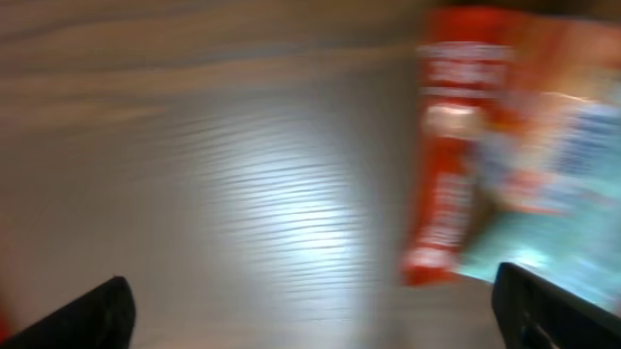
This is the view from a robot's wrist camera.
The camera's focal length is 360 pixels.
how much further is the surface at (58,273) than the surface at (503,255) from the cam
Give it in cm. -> Around 5.1 cm deeper.
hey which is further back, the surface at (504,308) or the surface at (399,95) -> The surface at (399,95), by depth.
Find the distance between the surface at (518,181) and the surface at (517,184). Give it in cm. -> Around 0.2 cm.
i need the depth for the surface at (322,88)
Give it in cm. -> About 18.3 cm from the camera.
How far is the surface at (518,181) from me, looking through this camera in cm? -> Looks like 18.3 cm.
